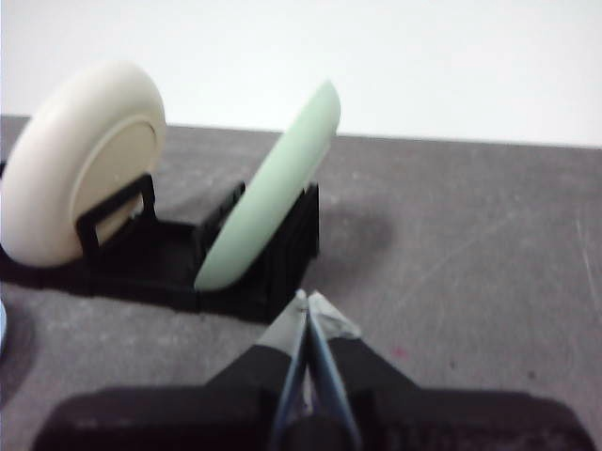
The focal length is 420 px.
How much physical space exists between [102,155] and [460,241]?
0.350 m

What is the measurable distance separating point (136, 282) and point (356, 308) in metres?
0.188

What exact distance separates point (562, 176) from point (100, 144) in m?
0.581

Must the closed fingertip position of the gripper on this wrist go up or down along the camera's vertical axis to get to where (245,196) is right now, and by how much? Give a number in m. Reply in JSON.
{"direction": "up", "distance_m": 0.042}

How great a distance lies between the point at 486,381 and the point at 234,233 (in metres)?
0.199

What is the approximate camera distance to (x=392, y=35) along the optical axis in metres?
0.696

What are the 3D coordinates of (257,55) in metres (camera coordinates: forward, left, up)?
(0.758, 0.091, 0.301)

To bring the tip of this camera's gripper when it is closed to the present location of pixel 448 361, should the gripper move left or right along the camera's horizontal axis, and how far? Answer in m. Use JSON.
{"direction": "right", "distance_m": 0.101}

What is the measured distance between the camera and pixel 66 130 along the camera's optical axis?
0.292 metres

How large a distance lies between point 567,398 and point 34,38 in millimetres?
1018

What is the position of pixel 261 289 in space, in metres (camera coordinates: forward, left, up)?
(0.341, 0.038, -0.053)

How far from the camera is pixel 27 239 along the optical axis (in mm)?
313

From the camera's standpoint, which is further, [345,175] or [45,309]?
[345,175]

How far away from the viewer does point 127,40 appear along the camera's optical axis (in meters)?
0.795

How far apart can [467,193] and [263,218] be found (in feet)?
1.234

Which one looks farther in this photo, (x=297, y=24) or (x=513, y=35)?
(x=297, y=24)

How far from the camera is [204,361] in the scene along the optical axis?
312mm

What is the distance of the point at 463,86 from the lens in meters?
0.707

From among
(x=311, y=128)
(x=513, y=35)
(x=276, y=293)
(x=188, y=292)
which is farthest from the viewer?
(x=513, y=35)

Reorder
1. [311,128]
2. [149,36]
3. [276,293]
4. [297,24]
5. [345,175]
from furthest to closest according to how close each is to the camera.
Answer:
[149,36], [297,24], [345,175], [276,293], [311,128]

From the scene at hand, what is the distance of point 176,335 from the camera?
1.100ft

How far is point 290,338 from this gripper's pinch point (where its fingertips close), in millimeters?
34

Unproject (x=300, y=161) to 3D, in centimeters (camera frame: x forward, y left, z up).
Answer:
(26.6, 0.5, 4.0)

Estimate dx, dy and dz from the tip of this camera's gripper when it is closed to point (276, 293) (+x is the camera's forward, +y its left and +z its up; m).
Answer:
(0.193, 0.025, -0.028)

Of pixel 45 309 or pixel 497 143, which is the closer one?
pixel 45 309

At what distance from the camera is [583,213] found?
499mm

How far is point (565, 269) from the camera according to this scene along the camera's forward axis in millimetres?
404
